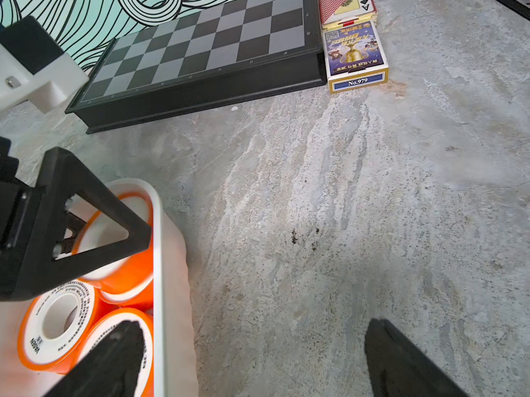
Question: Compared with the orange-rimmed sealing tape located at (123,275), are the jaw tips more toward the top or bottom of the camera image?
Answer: The jaw tips are nearer the bottom of the camera image than the orange-rimmed sealing tape located at (123,275).

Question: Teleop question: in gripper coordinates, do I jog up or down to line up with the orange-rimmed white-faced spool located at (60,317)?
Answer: You'd move down.

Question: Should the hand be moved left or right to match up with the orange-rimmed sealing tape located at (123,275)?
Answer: Left for the orange-rimmed sealing tape located at (123,275).

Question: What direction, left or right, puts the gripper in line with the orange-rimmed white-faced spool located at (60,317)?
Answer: The orange-rimmed white-faced spool located at (60,317)? left.

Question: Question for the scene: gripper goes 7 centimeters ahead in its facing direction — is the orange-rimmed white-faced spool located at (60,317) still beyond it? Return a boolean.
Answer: True

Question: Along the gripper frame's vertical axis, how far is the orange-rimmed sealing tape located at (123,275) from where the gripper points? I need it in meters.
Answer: The gripper should go 0.061 meters down.

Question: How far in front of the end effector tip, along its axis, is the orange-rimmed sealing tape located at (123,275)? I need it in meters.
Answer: Something like 0.087 meters.

